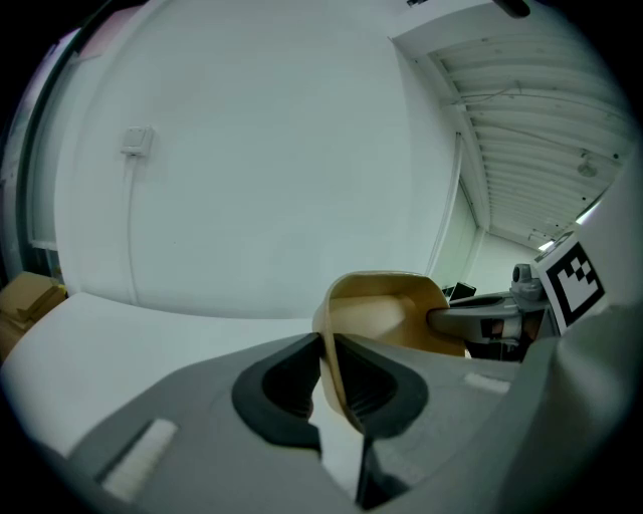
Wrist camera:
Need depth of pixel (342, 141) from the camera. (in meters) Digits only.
0.466
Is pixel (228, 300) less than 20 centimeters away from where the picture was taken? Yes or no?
no
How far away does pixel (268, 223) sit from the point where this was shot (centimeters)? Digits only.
45.4
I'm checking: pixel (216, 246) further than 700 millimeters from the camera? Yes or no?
no
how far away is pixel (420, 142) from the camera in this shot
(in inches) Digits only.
25.9
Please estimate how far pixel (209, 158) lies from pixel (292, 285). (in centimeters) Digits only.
50.0
